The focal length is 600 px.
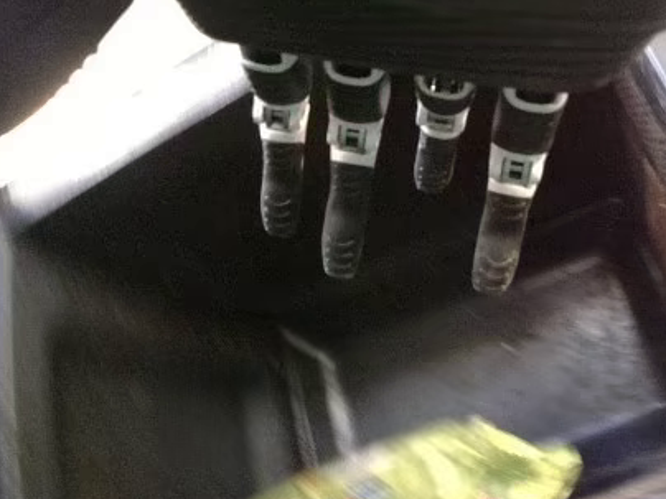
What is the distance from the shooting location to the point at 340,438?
484 millimetres

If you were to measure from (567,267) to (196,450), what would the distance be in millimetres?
296

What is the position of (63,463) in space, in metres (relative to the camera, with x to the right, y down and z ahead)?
(-0.142, 0.114, 0.289)

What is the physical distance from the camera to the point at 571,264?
432mm

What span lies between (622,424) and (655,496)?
0.281 m

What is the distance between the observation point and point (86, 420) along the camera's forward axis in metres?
0.317

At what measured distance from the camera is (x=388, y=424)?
472mm

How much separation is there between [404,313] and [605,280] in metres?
0.161

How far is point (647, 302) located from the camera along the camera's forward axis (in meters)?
0.391

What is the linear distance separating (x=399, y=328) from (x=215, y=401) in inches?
6.29

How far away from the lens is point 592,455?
38.0 cm

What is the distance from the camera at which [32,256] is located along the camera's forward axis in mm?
325

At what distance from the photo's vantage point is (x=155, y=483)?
343 millimetres

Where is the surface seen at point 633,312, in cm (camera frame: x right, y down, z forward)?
(21.5, 4.9, 39.9)

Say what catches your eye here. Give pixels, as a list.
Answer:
- biscuit packet (411, 498)
